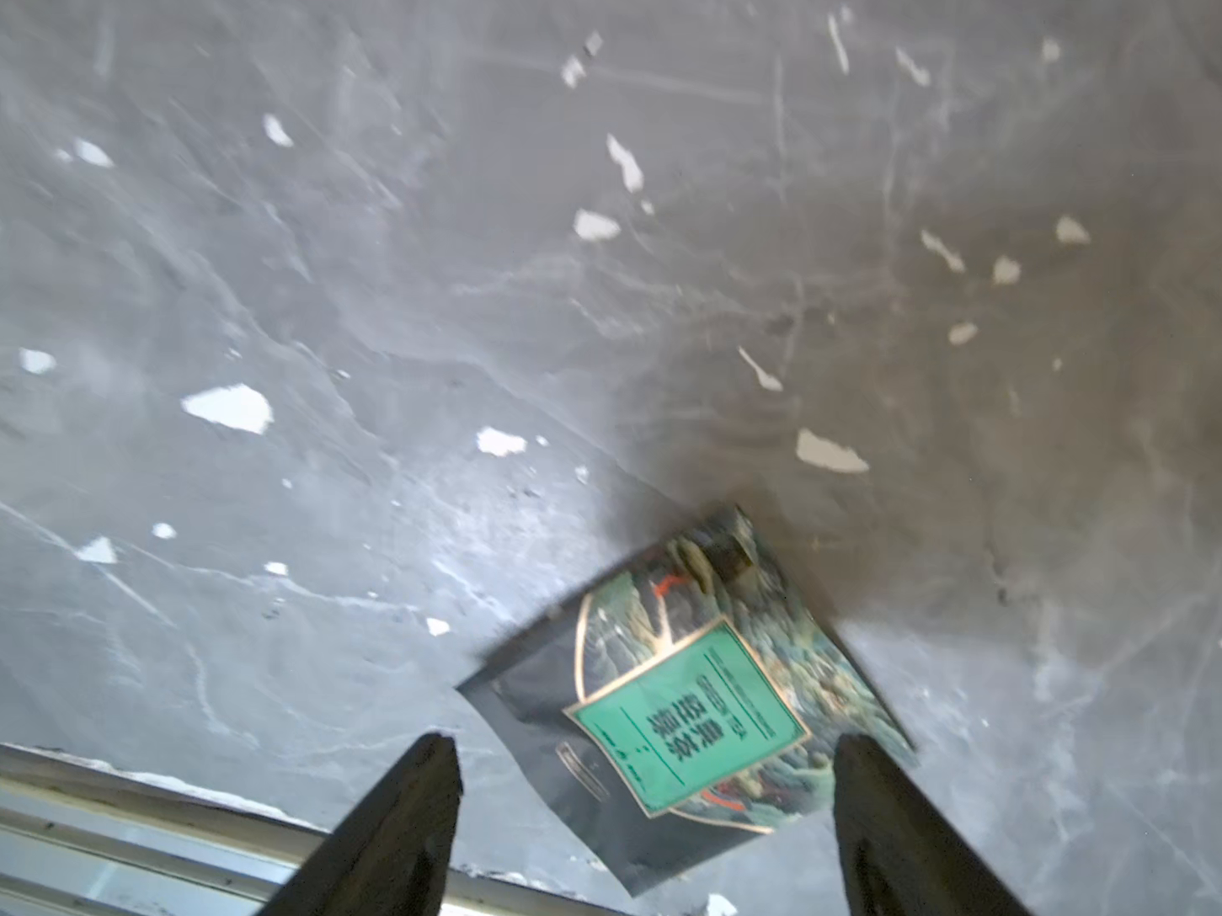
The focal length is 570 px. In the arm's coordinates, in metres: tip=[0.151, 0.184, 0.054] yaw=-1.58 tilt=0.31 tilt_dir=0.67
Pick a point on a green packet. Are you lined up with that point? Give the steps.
Green packet: pixel (671, 703)
Where the gripper would land: (675, 619)
Gap right in the image ≈ -0.001 m
Gap up in the image ≈ -0.022 m
Image right, in the arm's axes = (cos(yaw), sin(yaw)) = (cos(-1.58), sin(-1.58)) = (-0.009, -1.000)
Image up, in the arm's axes = (-sin(yaw), cos(yaw)) = (1.000, -0.009)
Move = gap right × image right + gap up × image up = -0.001 × (-0.009, -1.000) + (-0.022) × (1.000, -0.009) = (-0.022, 0.001) m
Target = tip + move = (0.151, 0.184) + (-0.022, 0.001) = (0.129, 0.185) m
Distance to move = √((-0.022)² + 0.001²) = 0.022 m
Lined up (within 0.02 m)? 0.022 ≥ 0.02, so no
